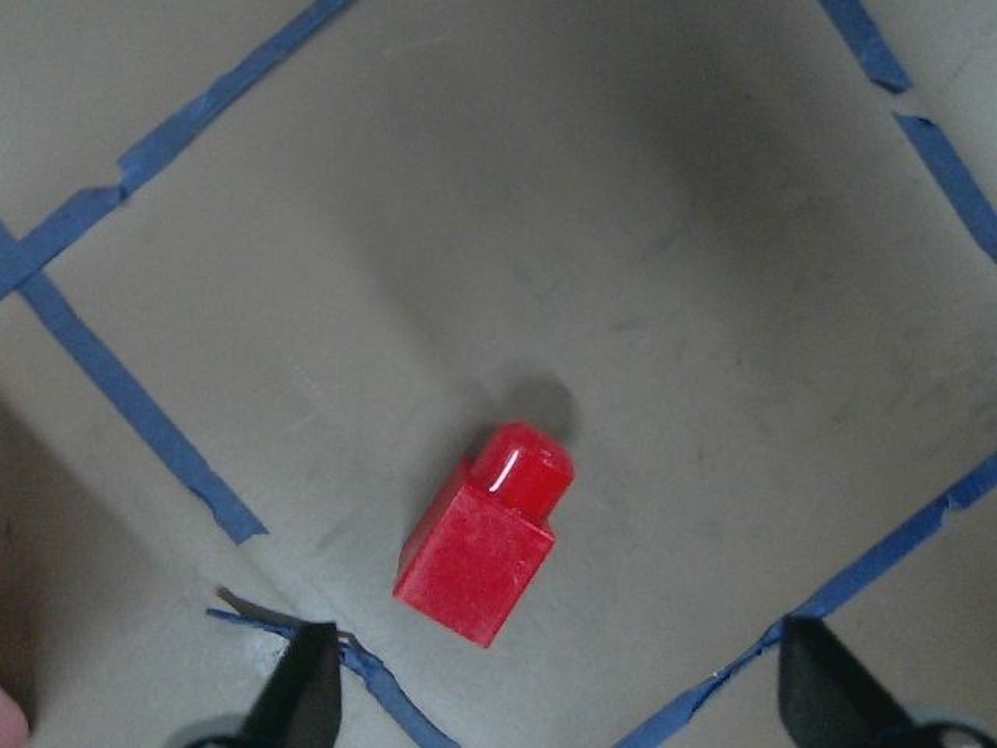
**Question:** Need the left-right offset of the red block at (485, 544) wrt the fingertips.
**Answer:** 1.6 centimetres to the left

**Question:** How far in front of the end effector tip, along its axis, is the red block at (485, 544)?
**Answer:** Approx. 3.7 centimetres

